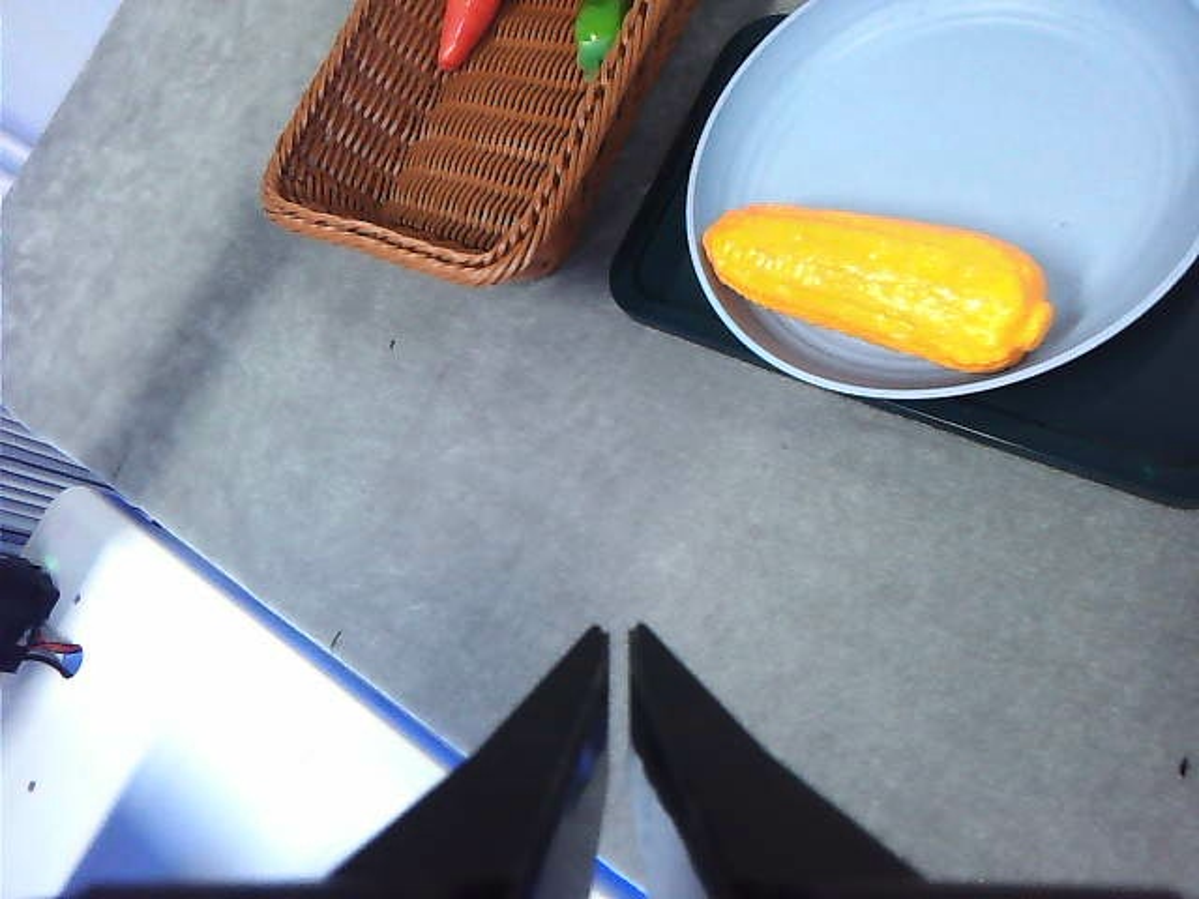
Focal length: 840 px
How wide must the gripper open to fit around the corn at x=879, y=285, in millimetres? 44 millimetres
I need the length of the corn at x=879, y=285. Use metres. 0.132 metres
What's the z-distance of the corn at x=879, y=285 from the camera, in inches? 11.8 inches
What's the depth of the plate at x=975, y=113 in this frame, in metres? 0.348 metres
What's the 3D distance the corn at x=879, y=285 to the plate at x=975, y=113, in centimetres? 10.7 centimetres
